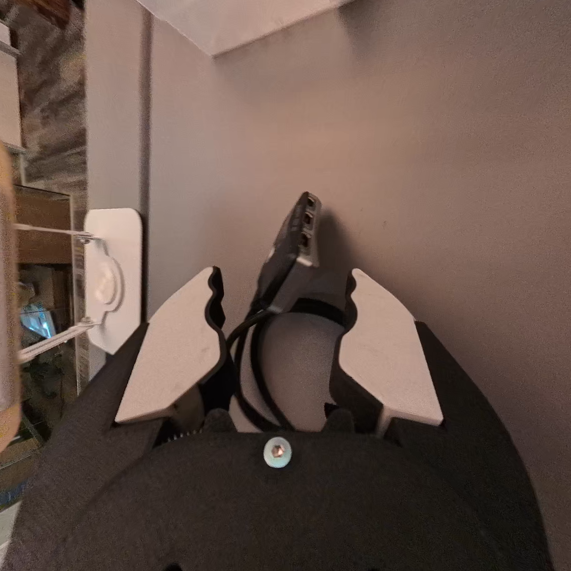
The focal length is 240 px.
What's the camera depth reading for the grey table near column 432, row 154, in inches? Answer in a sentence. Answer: The grey table near column 432, row 154 lies at roughly 6.1 inches from the camera.
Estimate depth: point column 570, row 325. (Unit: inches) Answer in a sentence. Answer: The range from the camera to point column 570, row 325 is 5.1 inches.
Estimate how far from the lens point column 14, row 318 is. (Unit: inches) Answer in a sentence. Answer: The distance between the lens and point column 14, row 318 is 9.2 inches.
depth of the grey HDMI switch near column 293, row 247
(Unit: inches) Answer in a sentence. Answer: The grey HDMI switch near column 293, row 247 has a depth from the camera of 4.9 inches.
